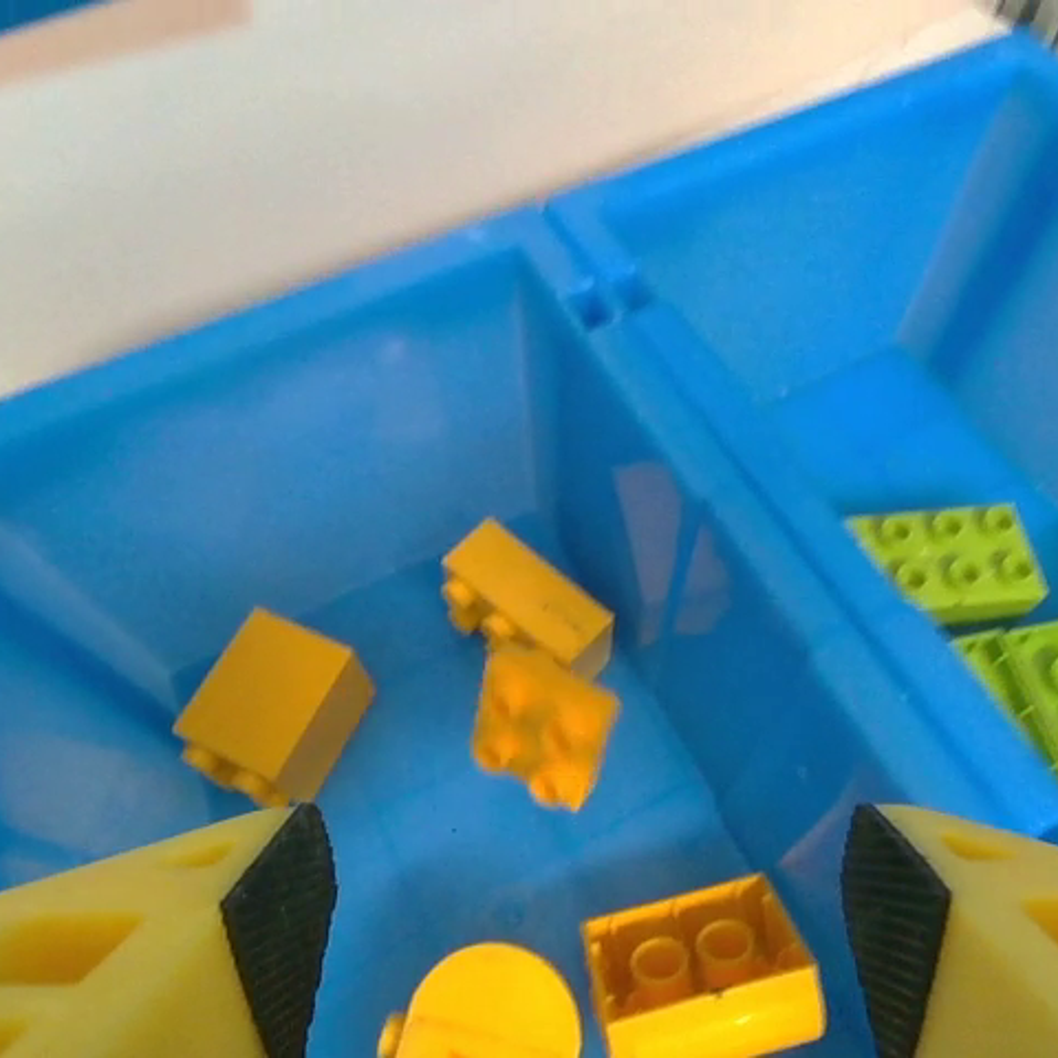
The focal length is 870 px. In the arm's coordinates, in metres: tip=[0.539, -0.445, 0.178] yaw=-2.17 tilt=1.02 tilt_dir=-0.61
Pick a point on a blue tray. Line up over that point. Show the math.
Blue tray: at (726, 574)
Where the gripper would land: (581, 971)
Offset right in the picture ≈ 0.029 m
Offset up in the picture ≈ 0.062 m
Picture right, in the arm's axes = (cos(yaw), sin(yaw)) = (cos(-2.17), sin(-2.17)) = (-0.564, -0.826)
Picture up, in the arm's axes = (-sin(yaw), cos(yaw)) = (0.826, -0.564)
Move = offset right × picture right + offset up × picture up = 0.029 × (-0.564, -0.826) + 0.062 × (0.826, -0.564) = (0.035, -0.059) m
Target = tip + move = (0.539, -0.445) + (0.035, -0.059) = (0.574, -0.504) m
Distance to move = √(0.035² + (-0.059)²) = 0.069 m
Lined up before the move (within 0.02 m)? 0.069 ≥ 0.02, so no
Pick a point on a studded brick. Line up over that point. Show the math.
Studded brick: at (704, 970)
Where the gripper would land: (581, 971)
Offset right in the picture ≈ 0.028 m
Offset up in the picture ≈ 0.000 m
Picture right, in the arm's axes = (cos(yaw), sin(yaw)) = (cos(-2.17), sin(-2.17)) = (-0.564, -0.826)
Picture up, in the arm's axes = (-sin(yaw), cos(yaw)) = (0.826, -0.564)
Move = offset right × picture right + offset up × picture up = 0.028 × (-0.564, -0.826) + 0.000 × (0.826, -0.564) = (-0.016, -0.023) m
Target = tip + move = (0.539, -0.445) + (-0.016, -0.023) = (0.523, -0.468) m
Distance to move = √((-0.016)² + (-0.023)²) = 0.028 m
Lined up before the move (within 0.02 m)? 0.028 ≥ 0.02, so no
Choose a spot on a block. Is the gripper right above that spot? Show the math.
Block: at (274, 706)
Where the gripper would land: (581, 971)
Offset right in the picture ≈ -0.078 m
Offset up in the picture ≈ 0.061 m
Picture right, in the arm's axes = (cos(yaw), sin(yaw)) = (cos(-2.17), sin(-2.17)) = (-0.564, -0.826)
Picture up, in the arm's axes = (-sin(yaw), cos(yaw)) = (0.826, -0.564)
Move = offset right × picture right + offset up × picture up = -0.078 × (-0.564, -0.826) + 0.061 × (0.826, -0.564) = (0.094, 0.030) m
Target = tip + move = (0.539, -0.445) + (0.094, 0.030) = (0.633, -0.415) m
Distance to move = √(0.094² + 0.030²) = 0.099 m
Lined up (within 0.02 m)? 0.099 ≥ 0.02, so no
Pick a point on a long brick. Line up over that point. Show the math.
Long brick: at (527, 596)
Where the gripper would land: (581, 971)
Offset right in the picture ≈ -0.013 m
Offset up in the picture ≈ 0.092 m
Picture right, in the arm's axes = (cos(yaw), sin(yaw)) = (cos(-2.17), sin(-2.17)) = (-0.564, -0.826)
Picture up, in the arm's axes = (-sin(yaw), cos(yaw)) = (0.826, -0.564)
Move = offset right × picture right + offset up × picture up = -0.013 × (-0.564, -0.826) + 0.092 × (0.826, -0.564) = (0.083, -0.041) m
Target = tip + move = (0.539, -0.445) + (0.083, -0.041) = (0.622, -0.486) m
Distance to move = √(0.083² + (-0.041)²) = 0.093 m
Lined up before the move (within 0.02 m)? 0.093 ≥ 0.02, so no
